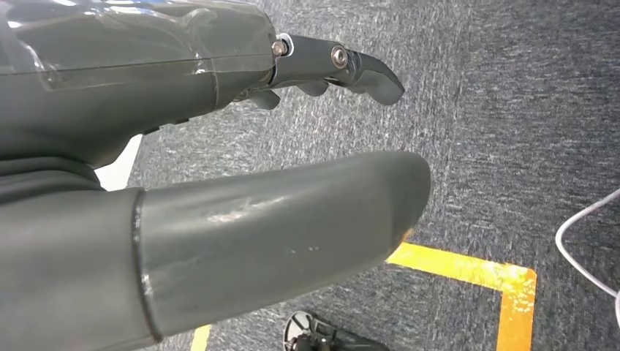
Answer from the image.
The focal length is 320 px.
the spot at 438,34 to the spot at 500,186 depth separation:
11.9 centimeters
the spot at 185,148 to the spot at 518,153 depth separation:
40.5 centimeters
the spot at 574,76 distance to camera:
56.6 centimeters
